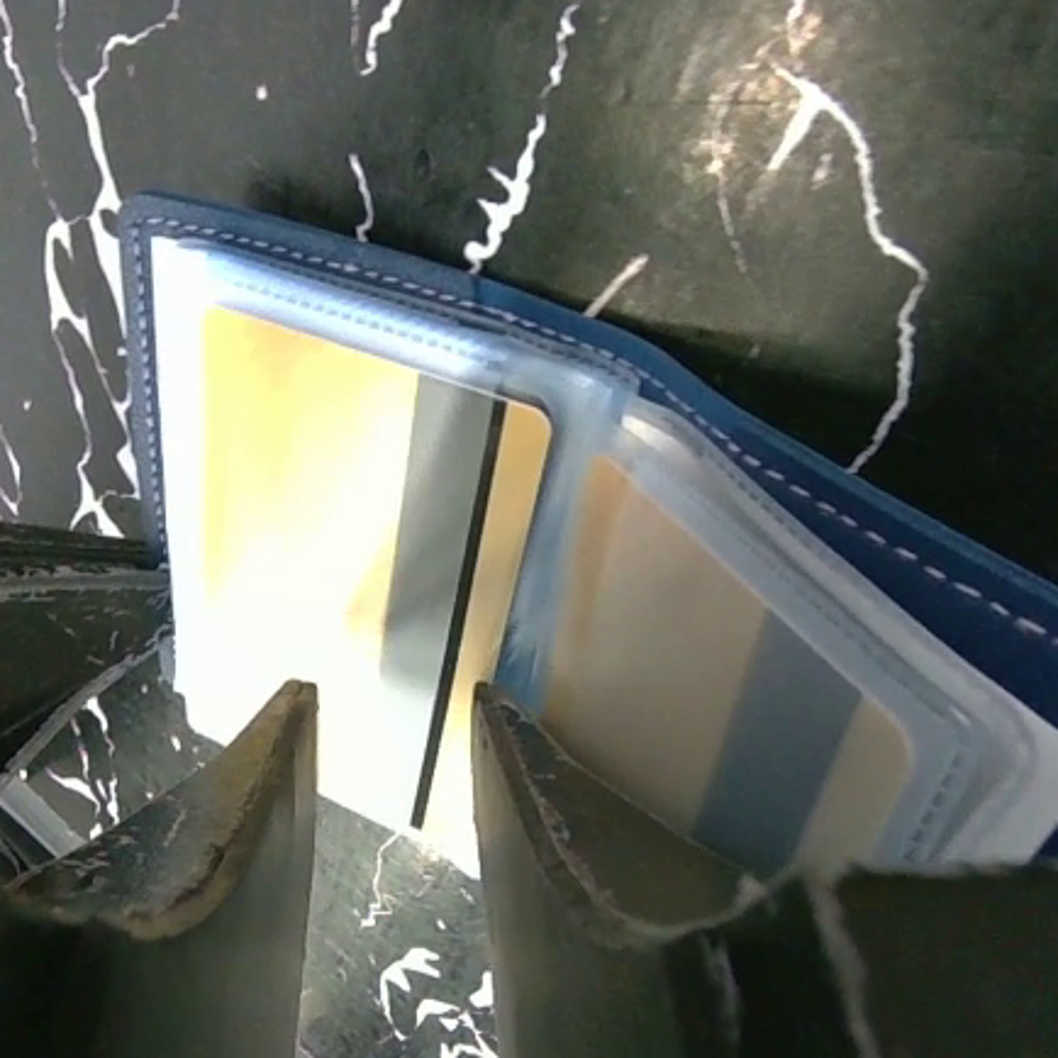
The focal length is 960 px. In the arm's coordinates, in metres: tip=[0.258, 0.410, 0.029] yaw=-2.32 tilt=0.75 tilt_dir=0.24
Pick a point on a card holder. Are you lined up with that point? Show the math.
Card holder: at (949, 695)
Where the gripper would land if lowered vertically: (410, 698)
Gap right in the picture: about 0.072 m
Gap up in the picture: about 0.037 m
Picture right, in the arm's axes = (cos(yaw), sin(yaw)) = (cos(-2.32), sin(-2.32)) = (-0.681, -0.732)
Picture up, in the arm's axes = (-sin(yaw), cos(yaw)) = (0.732, -0.681)
Move = gap right * picture right + gap up * picture up = 0.072 * (-0.681, -0.732) + 0.037 * (0.732, -0.681) = (-0.022, -0.078) m
New position = tip + move = (0.258, 0.410) + (-0.022, -0.078) = (0.236, 0.332) m
Length of the move = sqrt((-0.022)^2 + (-0.078)^2) = 0.081 m
Lined up (within 0.02 m)? 0.081 >= 0.02, so no
